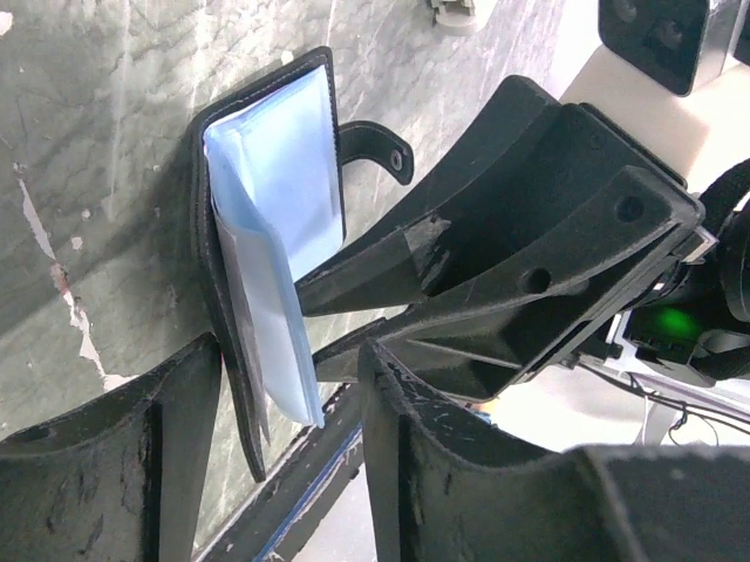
Prompt: you're the gripper. is the card holder at (264, 143) less than 5 cm from your fingertips?
Response: no

